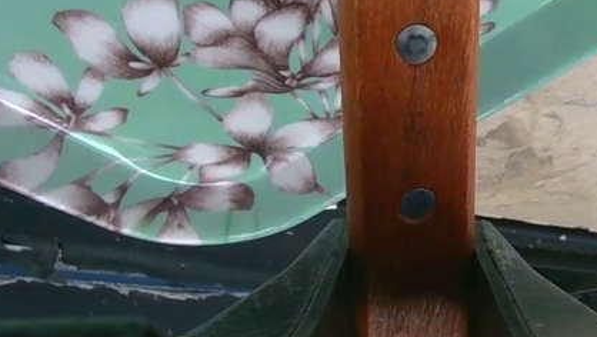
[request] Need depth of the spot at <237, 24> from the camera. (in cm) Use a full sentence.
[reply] The spot at <237, 24> sits 16.8 cm from the camera.
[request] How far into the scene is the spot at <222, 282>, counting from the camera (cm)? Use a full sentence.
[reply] The depth of the spot at <222, 282> is 26.6 cm.
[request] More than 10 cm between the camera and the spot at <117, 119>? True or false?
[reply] True.
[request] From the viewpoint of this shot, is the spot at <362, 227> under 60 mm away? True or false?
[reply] False.
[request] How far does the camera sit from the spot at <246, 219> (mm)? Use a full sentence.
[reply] The spot at <246, 219> sits 218 mm from the camera.
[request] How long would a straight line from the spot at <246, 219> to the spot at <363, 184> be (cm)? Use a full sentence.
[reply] In the real scene, the spot at <246, 219> and the spot at <363, 184> are separated by 11.6 cm, point to point.
